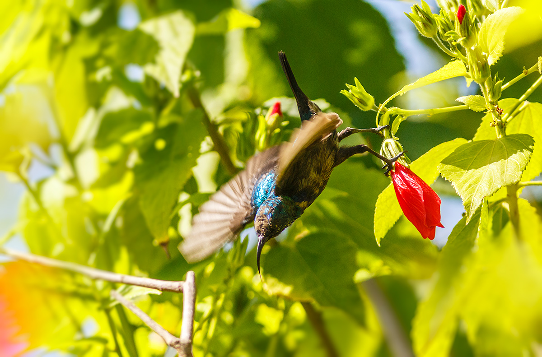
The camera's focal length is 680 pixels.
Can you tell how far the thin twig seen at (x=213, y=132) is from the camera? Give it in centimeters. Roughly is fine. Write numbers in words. thirty-nine centimetres
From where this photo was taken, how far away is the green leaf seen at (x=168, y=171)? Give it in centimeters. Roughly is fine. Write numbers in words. thirty-eight centimetres
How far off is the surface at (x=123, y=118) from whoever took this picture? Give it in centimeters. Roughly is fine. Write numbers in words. forty-seven centimetres
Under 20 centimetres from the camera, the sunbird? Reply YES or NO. NO
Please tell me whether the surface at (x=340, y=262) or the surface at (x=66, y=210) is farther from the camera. the surface at (x=66, y=210)
